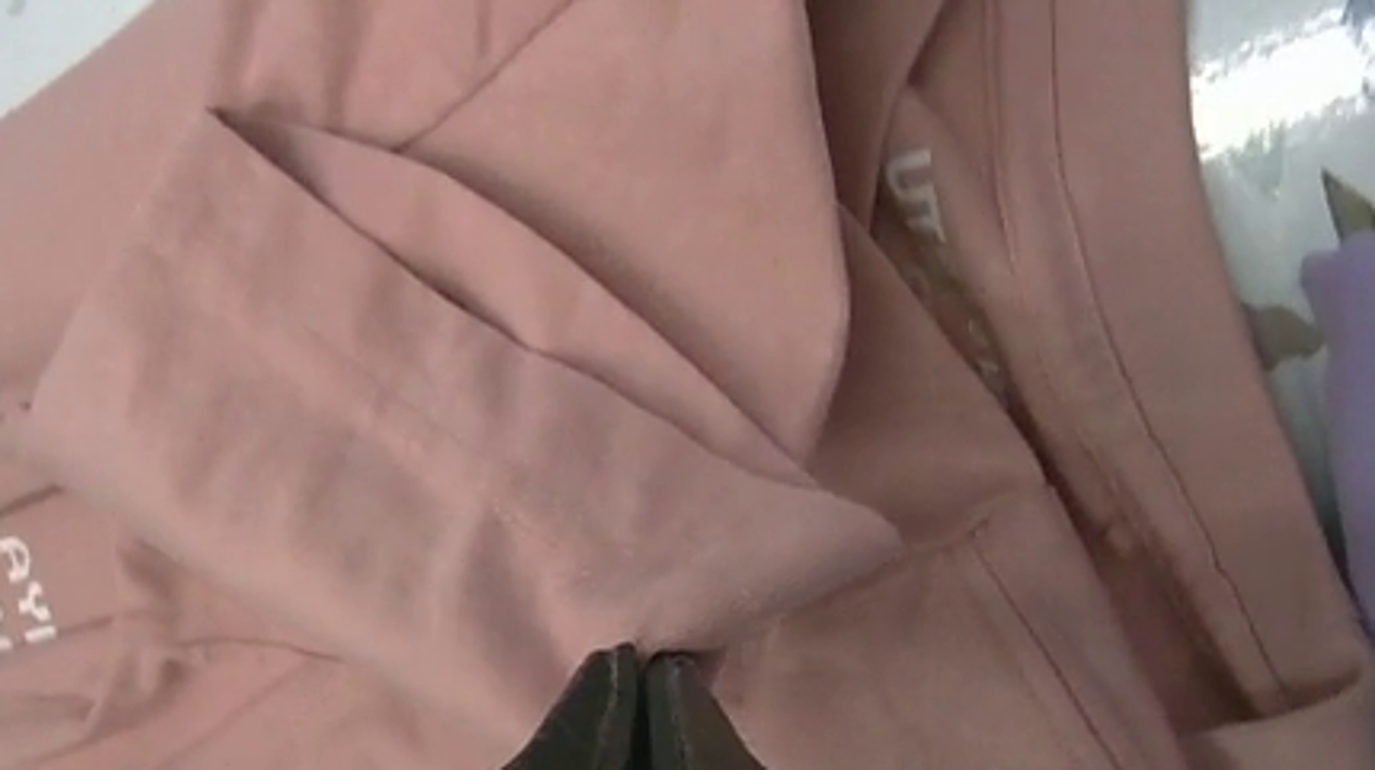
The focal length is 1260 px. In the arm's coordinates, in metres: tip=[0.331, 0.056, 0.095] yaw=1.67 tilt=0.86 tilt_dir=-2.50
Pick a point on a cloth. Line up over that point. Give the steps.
Cloth: at (417, 103)
Spot straight below the gripper: (748, 630)
Error right in the image: about -0.080 m
Error up in the image: about 0.079 m
Image right, in the arm's axes = (cos(yaw), sin(yaw)) = (cos(1.67), sin(1.67)) = (-0.099, 0.995)
Image up, in the arm's axes = (-sin(yaw), cos(yaw)) = (-0.995, -0.099)
Move = error right * image right + error up * image up = -0.080 * (-0.099, 0.995) + 0.079 * (-0.995, -0.099) = (-0.071, -0.087) m
New position = tip + move = (0.331, 0.056) + (-0.071, -0.087) = (0.260, -0.031) m
Length of the move = sqrt((-0.071)^2 + (-0.087)^2) = 0.112 m
Already lined up (within 0.02 m)? 0.112 >= 0.02, so no
